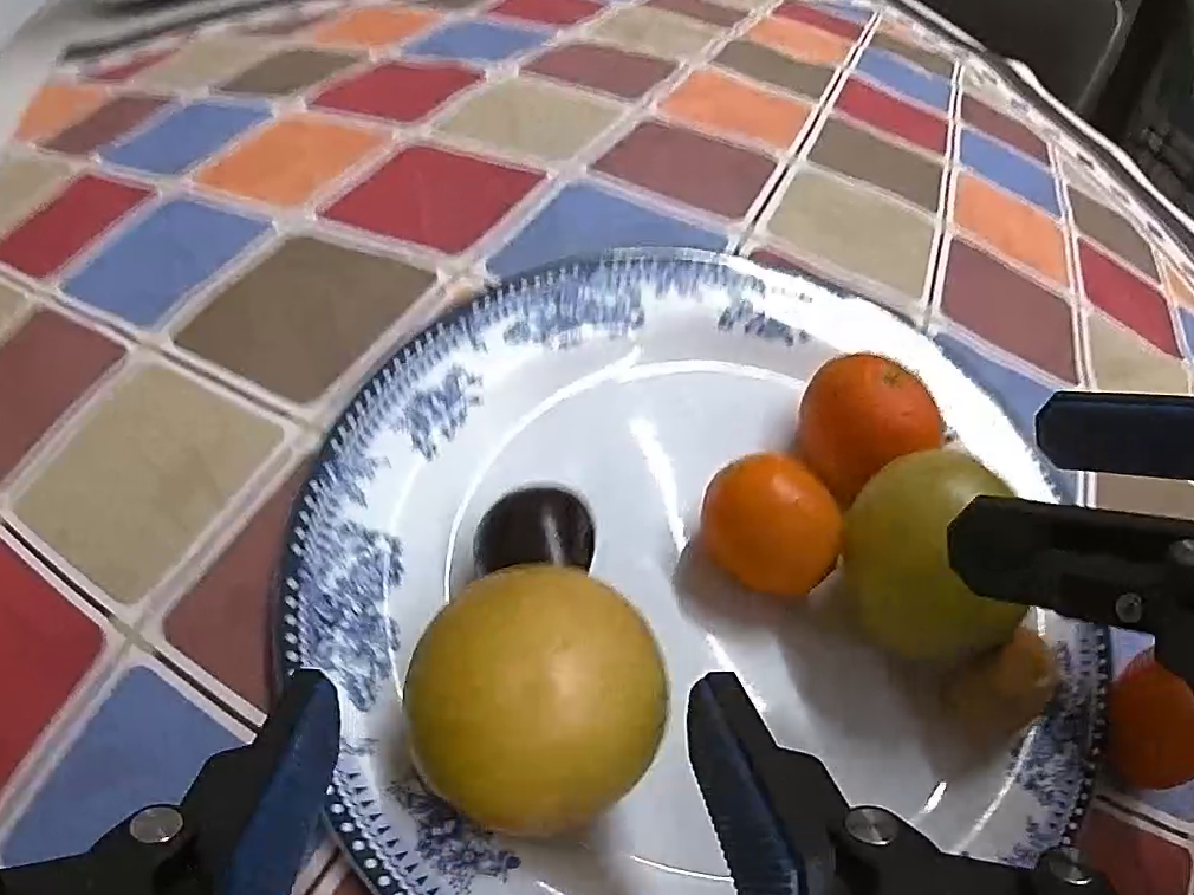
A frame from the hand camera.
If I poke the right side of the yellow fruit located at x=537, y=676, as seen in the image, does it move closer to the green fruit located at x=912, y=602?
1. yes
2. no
2
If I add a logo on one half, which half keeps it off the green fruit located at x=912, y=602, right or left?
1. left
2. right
1
